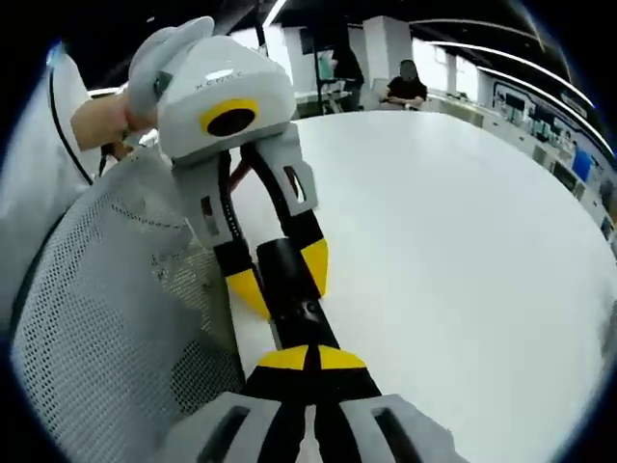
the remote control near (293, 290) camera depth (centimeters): 15.5
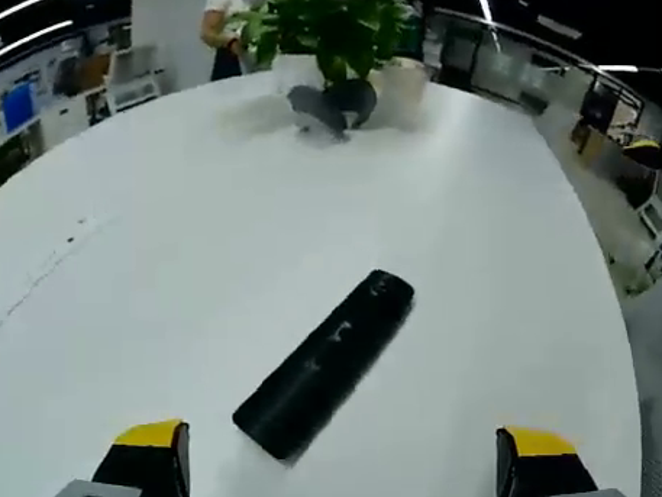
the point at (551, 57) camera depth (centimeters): 347.1
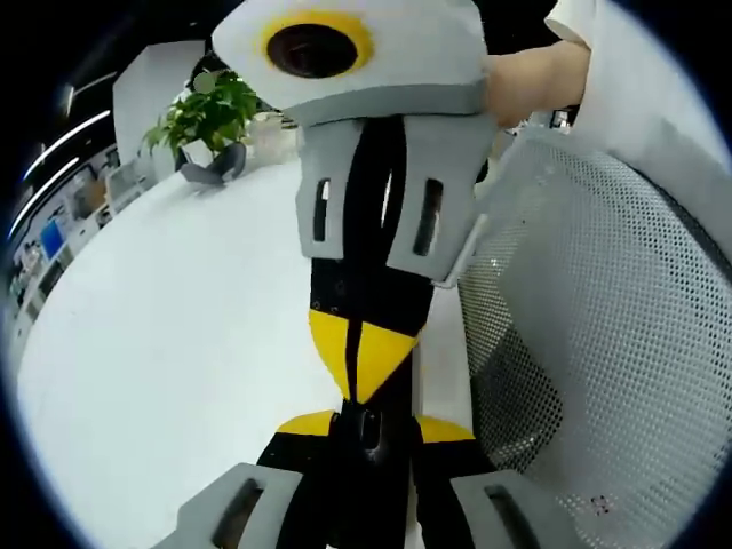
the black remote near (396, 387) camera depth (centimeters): 12.2
